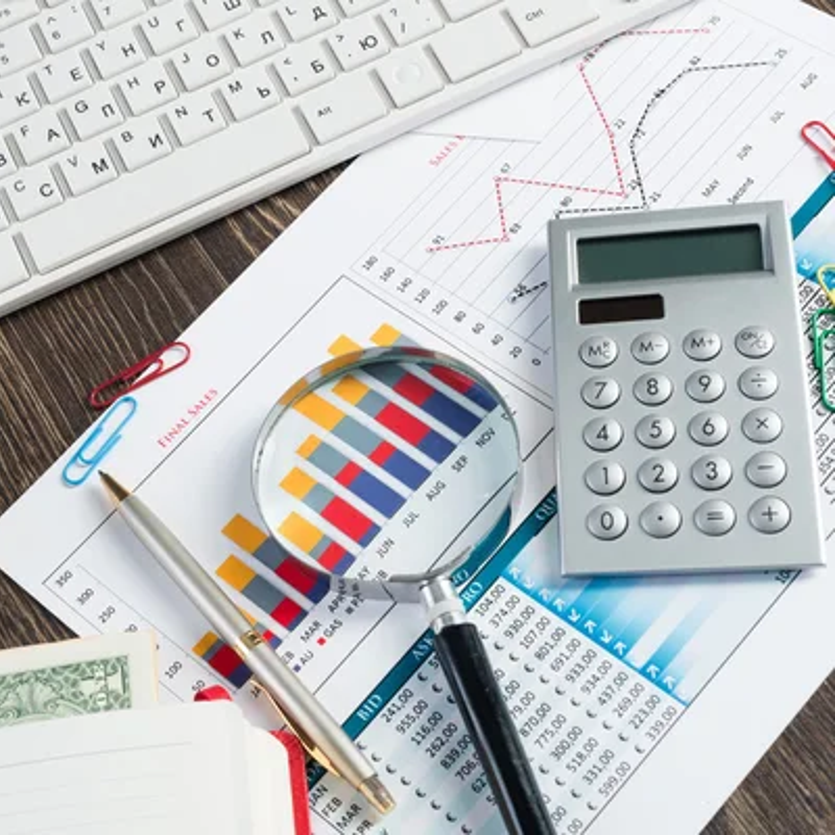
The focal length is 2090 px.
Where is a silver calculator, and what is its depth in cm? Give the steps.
Pixel: (683, 395)
Endpoints: (666, 211), (696, 570)
Apparent size = √((696 − 666)² + (570 − 211)²) = 360 px
True size ≈ 11.1 cm
Depth = focal length × true size / apparent size = 2090 × 11.1 / 360 = 64.4 cm
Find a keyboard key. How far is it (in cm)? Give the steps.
Pixel: (157, 193)
Endpoints: (30, 251), (299, 126)
Apparent size = √((299 − 30)² + (251 − 126)²) = 297 px
True size ≈ 10.1 cm
Depth = focal length × true size / apparent size = 2090 × 10.1 / 297 = 71.1 cm
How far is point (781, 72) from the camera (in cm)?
70.1
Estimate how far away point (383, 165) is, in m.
0.716
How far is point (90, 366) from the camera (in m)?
0.702
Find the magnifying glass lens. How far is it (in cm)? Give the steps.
Pixel: (389, 466)
Endpoints: (253, 485), (516, 447)
Apparent size = √((516 − 253)² + (485 − 447)²) = 266 px
True size ≈ 8.4 cm
Depth = focal length × true size / apparent size = 2090 × 8.4 / 266 = 66.0 cm
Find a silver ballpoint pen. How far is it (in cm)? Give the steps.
Pixel: (251, 652)
Endpoints: (101, 472), (389, 810)
Apparent size = √((389 − 101)² + (810 − 472)²) = 444 px
True size ≈ 13.5 cm
Depth = focal length × true size / apparent size = 2090 × 13.5 / 444 = 63.5 cm
